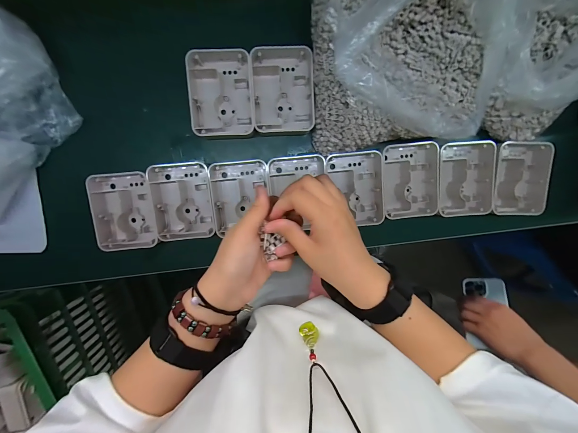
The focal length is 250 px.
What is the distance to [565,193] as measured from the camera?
514mm

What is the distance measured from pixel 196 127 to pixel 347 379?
1.281ft

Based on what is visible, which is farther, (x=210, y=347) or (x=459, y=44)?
(x=459, y=44)

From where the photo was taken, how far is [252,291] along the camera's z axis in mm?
253

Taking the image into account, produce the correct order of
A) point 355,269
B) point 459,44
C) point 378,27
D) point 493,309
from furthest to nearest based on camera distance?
point 493,309
point 459,44
point 378,27
point 355,269

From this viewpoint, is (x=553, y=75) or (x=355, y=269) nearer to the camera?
(x=355, y=269)

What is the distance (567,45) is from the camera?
0.391m

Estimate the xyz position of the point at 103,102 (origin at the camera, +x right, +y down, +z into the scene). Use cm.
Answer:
(-31.7, -19.5, 42.7)

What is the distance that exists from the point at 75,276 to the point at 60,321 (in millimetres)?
89

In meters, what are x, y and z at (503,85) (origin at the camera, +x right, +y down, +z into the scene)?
(0.322, -0.196, 0.375)

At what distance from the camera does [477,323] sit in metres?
0.481

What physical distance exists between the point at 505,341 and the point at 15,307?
32.53 inches

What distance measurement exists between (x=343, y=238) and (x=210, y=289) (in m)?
0.128

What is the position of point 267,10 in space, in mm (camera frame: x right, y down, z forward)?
(-48, -464, 565)

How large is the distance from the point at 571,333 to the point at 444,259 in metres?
0.930

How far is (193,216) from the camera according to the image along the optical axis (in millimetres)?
458

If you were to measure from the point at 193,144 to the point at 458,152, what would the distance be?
0.484 meters

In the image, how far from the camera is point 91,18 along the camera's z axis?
1.404 ft

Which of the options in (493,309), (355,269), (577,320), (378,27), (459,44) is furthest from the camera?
(577,320)

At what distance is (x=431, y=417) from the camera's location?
0.509ft

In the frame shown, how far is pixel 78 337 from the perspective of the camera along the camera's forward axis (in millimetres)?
512

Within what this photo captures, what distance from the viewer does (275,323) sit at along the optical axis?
0.846 ft
